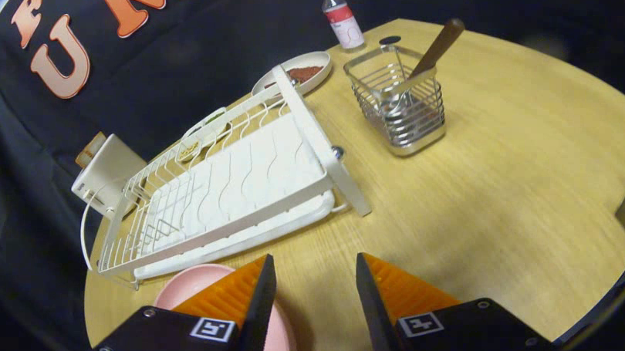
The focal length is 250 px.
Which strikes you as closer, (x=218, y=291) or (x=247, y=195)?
(x=218, y=291)

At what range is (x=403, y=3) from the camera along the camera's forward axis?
0.543 meters

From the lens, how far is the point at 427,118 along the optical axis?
0.724 ft

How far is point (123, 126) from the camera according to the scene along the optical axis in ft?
2.081

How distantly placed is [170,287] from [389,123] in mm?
311

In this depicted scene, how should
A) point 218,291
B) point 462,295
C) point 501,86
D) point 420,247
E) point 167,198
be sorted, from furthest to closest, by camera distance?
1. point 167,198
2. point 501,86
3. point 420,247
4. point 462,295
5. point 218,291

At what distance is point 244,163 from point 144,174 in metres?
0.218

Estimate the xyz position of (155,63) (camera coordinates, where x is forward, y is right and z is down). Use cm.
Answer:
(53.3, -43.6, -34.5)

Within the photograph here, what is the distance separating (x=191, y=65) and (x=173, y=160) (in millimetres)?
303

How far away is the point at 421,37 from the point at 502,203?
0.451 meters

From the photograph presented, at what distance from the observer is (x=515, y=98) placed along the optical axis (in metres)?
0.218

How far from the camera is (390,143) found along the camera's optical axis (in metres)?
0.245

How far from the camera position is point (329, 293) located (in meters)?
0.184

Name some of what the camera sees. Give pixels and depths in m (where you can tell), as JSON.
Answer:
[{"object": "white box", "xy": [106, 181], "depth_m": 0.414}, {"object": "white dish rack", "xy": [233, 184], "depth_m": 0.357}, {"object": "pink plate", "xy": [194, 281], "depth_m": 0.240}, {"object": "wire basket", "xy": [399, 99]}, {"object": "wooden table", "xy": [503, 192], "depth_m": 0.170}, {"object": "clear bottle", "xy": [341, 18]}]

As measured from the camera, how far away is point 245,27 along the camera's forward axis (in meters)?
0.533

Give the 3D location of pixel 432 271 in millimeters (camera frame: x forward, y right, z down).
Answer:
(161, 89, 83)

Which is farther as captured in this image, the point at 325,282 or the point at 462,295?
the point at 325,282

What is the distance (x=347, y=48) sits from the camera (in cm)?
48.8
